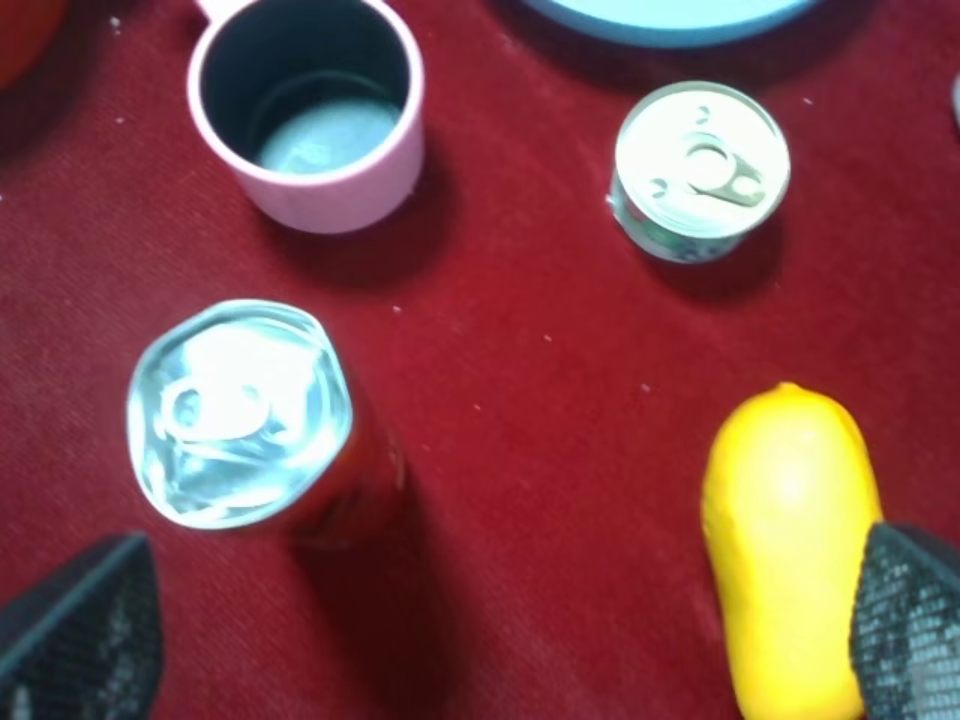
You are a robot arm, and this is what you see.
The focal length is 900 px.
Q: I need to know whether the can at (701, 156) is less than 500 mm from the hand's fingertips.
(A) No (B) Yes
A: (B) Yes
